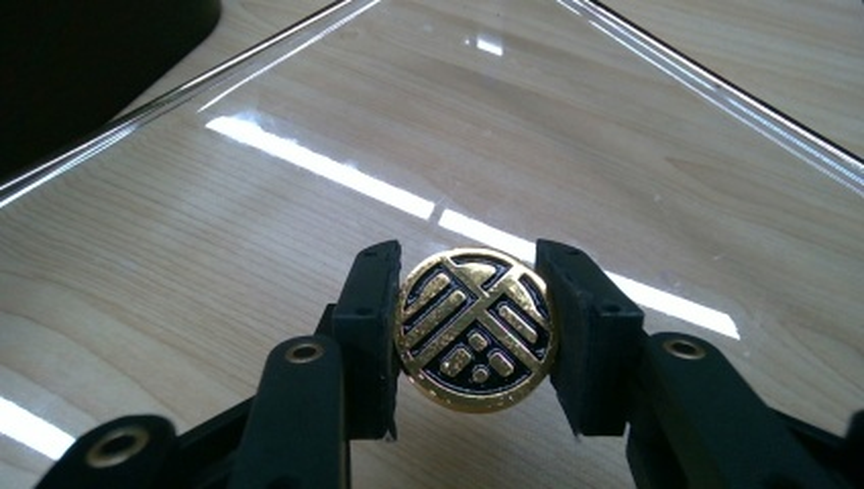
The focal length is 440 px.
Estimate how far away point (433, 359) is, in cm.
7.3
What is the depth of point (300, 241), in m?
0.16
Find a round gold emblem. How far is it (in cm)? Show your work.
Position in the image: (475, 337)
Edge pixels: (475, 249), (475, 410)
Size in pixels = 410 - 249 = 161 px
True size ≈ 2.7 cm
Distance from the camera = focal length * true size / size in pixels = 440 * 2.7 / 161 = 7.4 cm
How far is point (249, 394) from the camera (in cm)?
13.1
